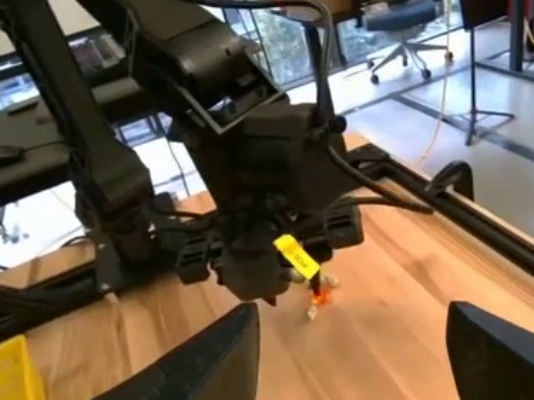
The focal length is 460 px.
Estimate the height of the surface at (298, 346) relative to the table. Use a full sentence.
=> Measured up from the table, the surface at (298, 346) is at 0mm.
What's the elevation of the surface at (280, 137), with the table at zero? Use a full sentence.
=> Relative to the table, the height of the surface at (280, 137) is 222mm.
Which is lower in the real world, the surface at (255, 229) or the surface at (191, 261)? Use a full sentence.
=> Of the surface at (255, 229) and the surface at (191, 261), the surface at (191, 261) is lower.
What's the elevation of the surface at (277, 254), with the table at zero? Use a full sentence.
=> Measured up from the table, the surface at (277, 254) is at 126mm.
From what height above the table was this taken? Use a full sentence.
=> The camera is 346mm above the table.
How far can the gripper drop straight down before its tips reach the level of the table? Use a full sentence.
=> To bring its tips level with the table, the hand must descend 265mm.
